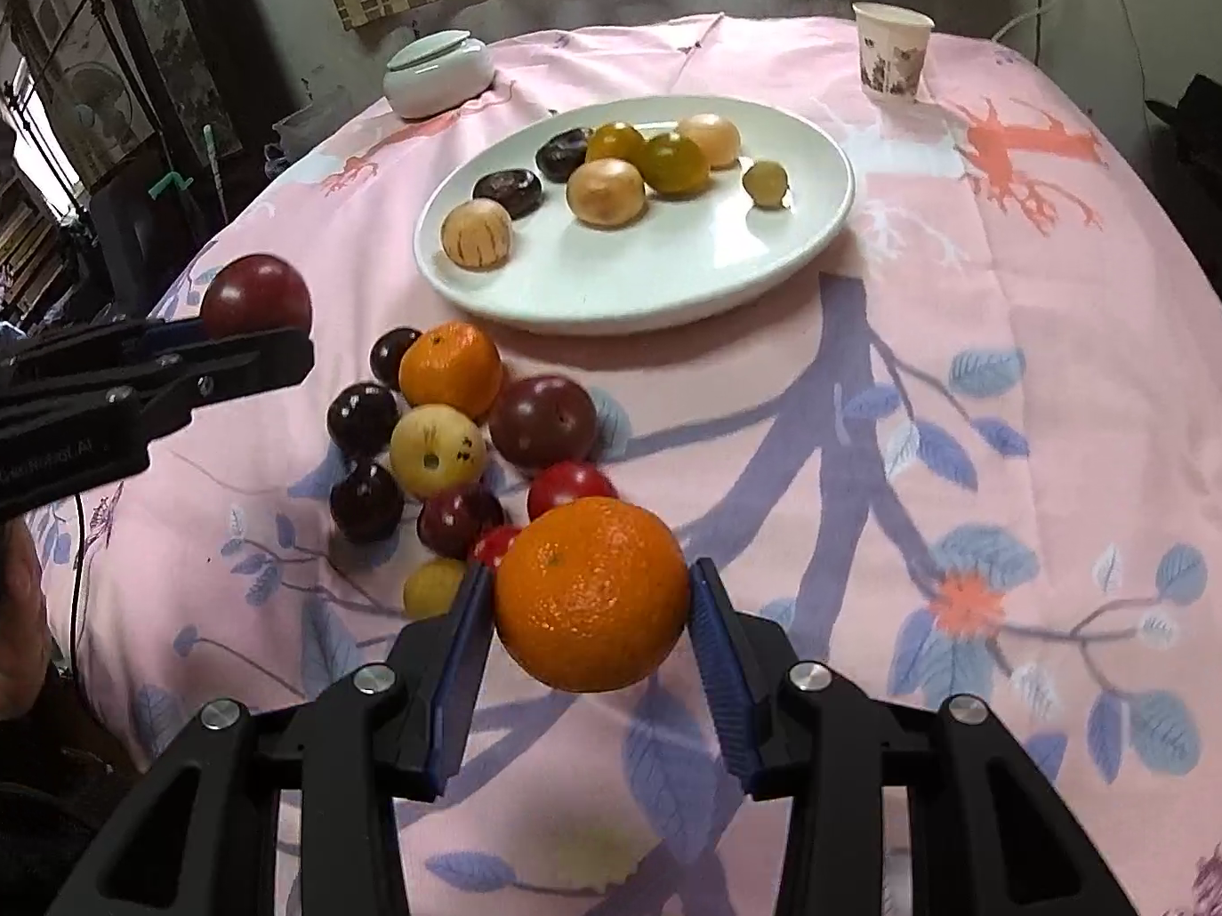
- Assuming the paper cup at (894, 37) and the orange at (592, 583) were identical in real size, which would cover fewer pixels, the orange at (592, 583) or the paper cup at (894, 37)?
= the paper cup
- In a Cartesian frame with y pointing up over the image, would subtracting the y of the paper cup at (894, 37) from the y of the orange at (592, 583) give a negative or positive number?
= negative
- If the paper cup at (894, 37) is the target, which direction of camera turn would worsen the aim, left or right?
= left
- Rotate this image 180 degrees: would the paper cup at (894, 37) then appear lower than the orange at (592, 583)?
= yes
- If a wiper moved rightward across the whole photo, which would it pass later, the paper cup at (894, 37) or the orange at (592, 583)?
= the paper cup
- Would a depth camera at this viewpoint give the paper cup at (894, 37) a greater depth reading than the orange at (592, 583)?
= yes
